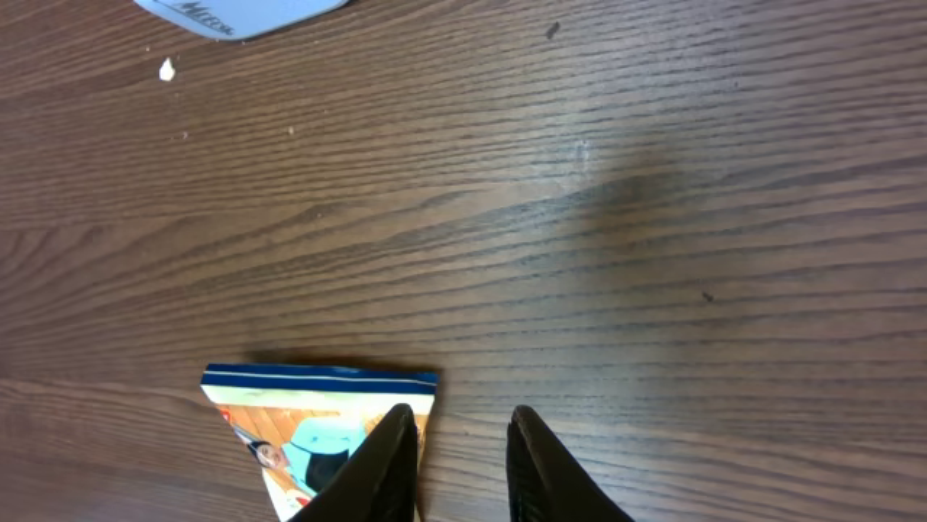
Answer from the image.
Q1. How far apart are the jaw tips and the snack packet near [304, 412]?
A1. 19.0 centimetres

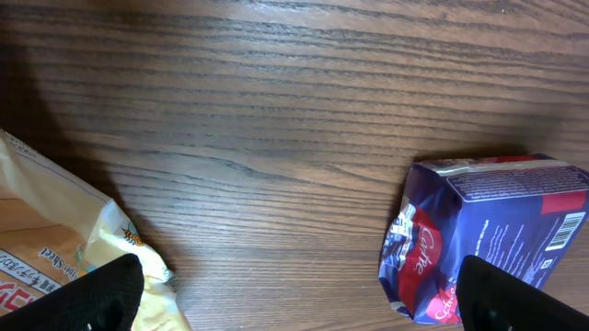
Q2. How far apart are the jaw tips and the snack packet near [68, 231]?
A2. 10.6 centimetres

